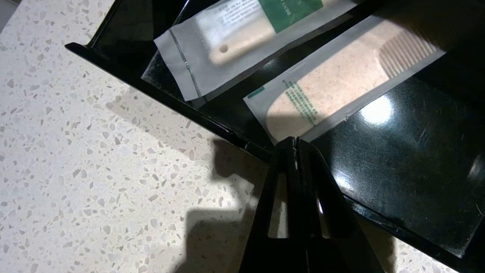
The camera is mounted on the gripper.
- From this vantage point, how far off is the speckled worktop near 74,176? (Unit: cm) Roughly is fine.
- 17cm
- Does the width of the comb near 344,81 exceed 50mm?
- no
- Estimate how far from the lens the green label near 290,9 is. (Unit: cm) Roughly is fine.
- 14cm
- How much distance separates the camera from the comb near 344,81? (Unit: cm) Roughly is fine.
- 14cm
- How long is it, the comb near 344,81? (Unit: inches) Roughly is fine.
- 3in
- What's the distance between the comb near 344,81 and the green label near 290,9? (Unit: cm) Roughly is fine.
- 4cm
